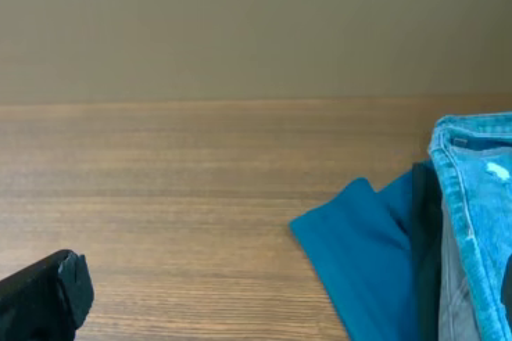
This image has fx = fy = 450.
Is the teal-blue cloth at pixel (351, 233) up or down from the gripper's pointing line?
For pointing at the teal-blue cloth at pixel (351, 233), the required vertical shift in gripper coordinates is down.
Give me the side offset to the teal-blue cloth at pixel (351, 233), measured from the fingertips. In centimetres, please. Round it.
4 cm right to line up with the teal-blue cloth at pixel (351, 233).
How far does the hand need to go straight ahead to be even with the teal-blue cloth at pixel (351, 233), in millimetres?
Estimated 217 mm.
